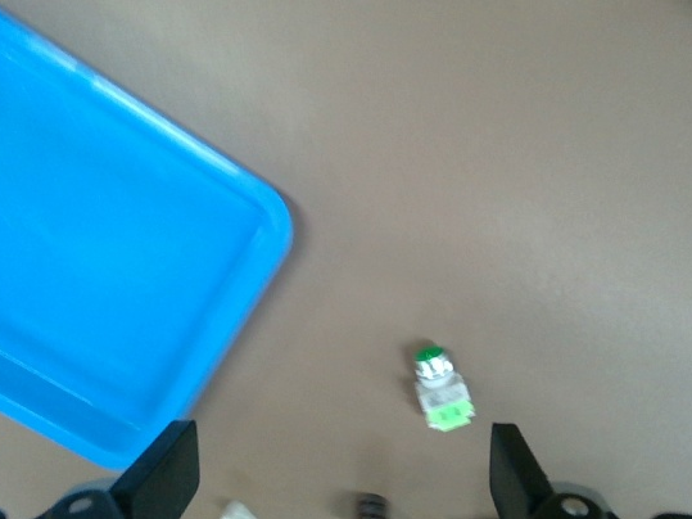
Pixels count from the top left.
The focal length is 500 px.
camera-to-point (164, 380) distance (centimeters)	42.3
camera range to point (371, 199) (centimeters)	39.7
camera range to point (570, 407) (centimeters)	42.2
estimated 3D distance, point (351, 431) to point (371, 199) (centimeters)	19.9
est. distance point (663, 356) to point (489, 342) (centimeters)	15.3
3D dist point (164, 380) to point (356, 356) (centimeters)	16.1
